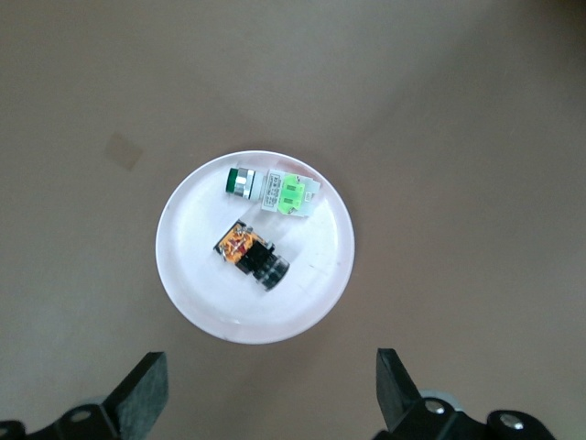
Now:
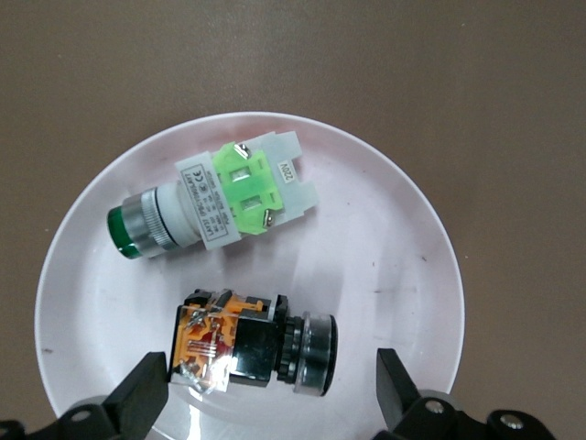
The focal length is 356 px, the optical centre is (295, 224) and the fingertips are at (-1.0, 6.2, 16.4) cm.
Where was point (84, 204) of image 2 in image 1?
[220, 160]
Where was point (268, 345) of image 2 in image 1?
[259, 259]
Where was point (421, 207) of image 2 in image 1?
[349, 243]
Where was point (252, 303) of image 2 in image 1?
[260, 239]
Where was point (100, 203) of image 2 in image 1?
[224, 162]
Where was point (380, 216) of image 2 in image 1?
[331, 236]
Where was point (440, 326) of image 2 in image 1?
[328, 295]
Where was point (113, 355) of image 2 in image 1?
[185, 225]
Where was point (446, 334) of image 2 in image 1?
[328, 299]
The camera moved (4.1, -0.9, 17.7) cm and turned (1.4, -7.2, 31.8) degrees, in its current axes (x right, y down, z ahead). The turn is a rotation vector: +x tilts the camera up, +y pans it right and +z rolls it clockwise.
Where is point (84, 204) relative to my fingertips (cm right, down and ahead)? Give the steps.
Same point in image 1: (220, 160)
Lens distortion: small
With the camera's turn undone = (220, 160) rotated by (-1.4, 7.2, -31.8) degrees = (244, 206)
Disparity in x = 244 - 84 = 160 px
Pixels from centre = 244 - 295 = -51 px
Depth = (focal length · move right - pixels from centre · move ahead) / disparity = (356 · 4.1 - (-51) · 17.7) / 160 = (1459.6 - (-902.7)) / 160 = 2362.3 / 160 = 14.8 cm
Right of the camera = (x - centre x) · depth / focal length = (84 - 295) · 14.8 / 356 = -8.8 cm
Down from the camera = (y - centre y) · depth / focal length = (204 - 224) · 14.8 / 356 = -0.8 cm
From the fingertips = (right, down, depth) - fingertips = (-8.8, -0.8, 14.8) - (-1.0, 6.2, 16.4) = (-7.8, -7.0, -1.6) cm
Between the fingers? no
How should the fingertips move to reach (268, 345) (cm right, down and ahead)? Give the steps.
Same point in image 1: (259, 259)
Lens distortion: small
With the camera's turn undone = (259, 259) rotated by (-1.4, 7.2, -31.8) degrees = (328, 269)
Disparity in y = 269 - 345 = -76 px
Pixels from centre = 269 - 224 = 45 px
Depth = (focal length · move down - pixels from centre · move ahead) / disparity = (356 · (-0.9) - 45 · 17.7) / (-76) = (-320.4 - 796.5) / (-76) = -1116.9 / (-76) = 14.7 cm
Right of the camera = (x - centre x) · depth / focal length = (268 - 295) · 14.7 / 356 = -1.1 cm
Down from the camera = (y - centre y) · depth / focal length = (345 - 224) · 14.7 / 356 = 5.0 cm
From the fingertips = (right, down, depth) - fingertips = (-1.1, 5.0, 14.7) - (-1.0, 6.2, 16.4) = (-0.1, -1.2, -1.7) cm
Between the fingers? maybe
